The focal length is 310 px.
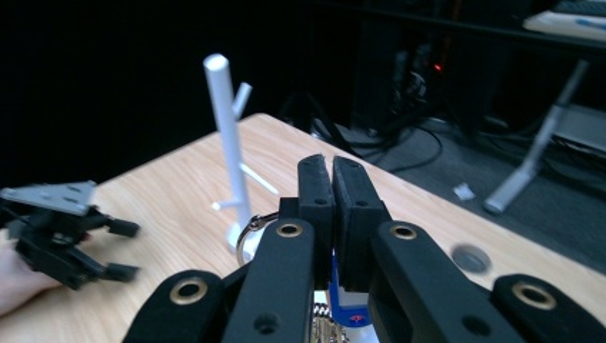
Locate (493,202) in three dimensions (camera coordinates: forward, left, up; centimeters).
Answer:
(132.9, -82.3, -13.3)

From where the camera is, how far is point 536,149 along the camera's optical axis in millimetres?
1382

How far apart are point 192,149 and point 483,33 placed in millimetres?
946

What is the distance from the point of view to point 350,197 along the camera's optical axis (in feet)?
0.271

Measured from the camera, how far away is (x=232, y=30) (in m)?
1.141

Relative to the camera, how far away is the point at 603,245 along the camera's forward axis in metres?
1.184

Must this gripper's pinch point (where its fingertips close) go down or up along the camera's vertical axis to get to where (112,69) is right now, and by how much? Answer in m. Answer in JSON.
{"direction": "up", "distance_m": 0.294}

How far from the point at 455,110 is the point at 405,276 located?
1.862m

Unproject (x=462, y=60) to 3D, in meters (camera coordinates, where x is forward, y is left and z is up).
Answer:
(1.637, -0.847, 0.586)

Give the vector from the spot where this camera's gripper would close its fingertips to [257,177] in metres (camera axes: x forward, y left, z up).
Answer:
(0.258, 0.062, -0.001)

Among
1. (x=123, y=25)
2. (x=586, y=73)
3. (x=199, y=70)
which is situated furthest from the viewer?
(x=586, y=73)

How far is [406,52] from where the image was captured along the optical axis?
5.373 ft

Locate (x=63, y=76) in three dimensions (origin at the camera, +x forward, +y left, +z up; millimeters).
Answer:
(789, 612, 243)

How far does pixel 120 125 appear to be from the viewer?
949mm

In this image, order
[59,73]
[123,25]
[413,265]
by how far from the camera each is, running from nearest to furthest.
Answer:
[413,265]
[59,73]
[123,25]

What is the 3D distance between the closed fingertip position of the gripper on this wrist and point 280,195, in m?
0.419

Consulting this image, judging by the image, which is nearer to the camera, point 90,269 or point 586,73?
point 90,269

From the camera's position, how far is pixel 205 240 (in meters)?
0.454

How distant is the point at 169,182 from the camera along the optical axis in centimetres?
56.6

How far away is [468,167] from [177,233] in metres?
1.518

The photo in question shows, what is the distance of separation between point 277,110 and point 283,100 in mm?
58

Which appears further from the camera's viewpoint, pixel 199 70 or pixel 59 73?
pixel 199 70

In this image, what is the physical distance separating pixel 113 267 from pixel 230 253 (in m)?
0.143

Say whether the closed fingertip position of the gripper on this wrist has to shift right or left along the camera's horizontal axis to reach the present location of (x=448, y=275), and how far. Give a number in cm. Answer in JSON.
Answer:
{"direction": "right", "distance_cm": 1.9}

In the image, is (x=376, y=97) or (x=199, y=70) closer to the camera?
(x=199, y=70)

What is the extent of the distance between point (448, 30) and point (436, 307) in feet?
3.879

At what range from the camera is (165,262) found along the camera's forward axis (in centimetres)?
42.7
